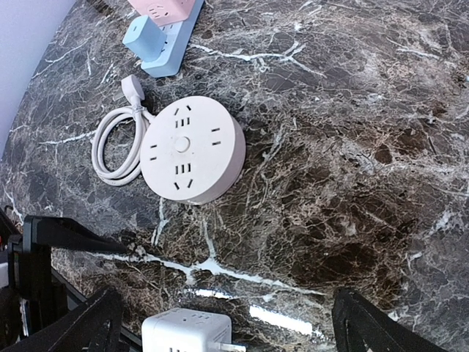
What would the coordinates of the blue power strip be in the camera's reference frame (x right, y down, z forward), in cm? (-9.3, -15.4, 23.9)
